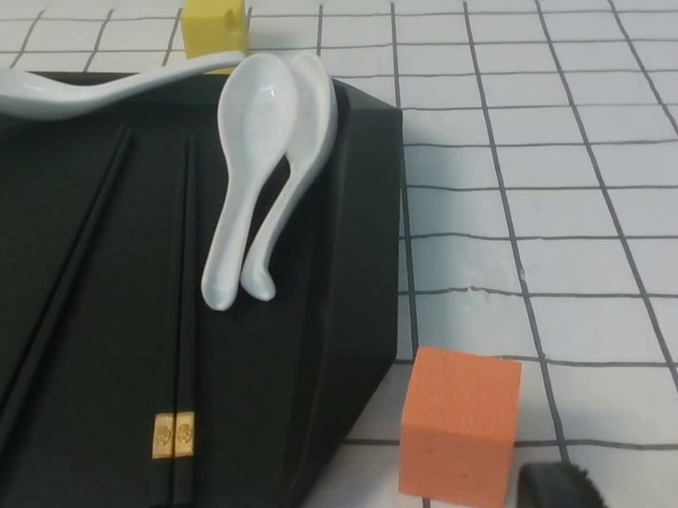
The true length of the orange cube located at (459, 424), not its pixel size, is 4.9 centimeters.
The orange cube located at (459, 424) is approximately 3.4 centimeters in width.
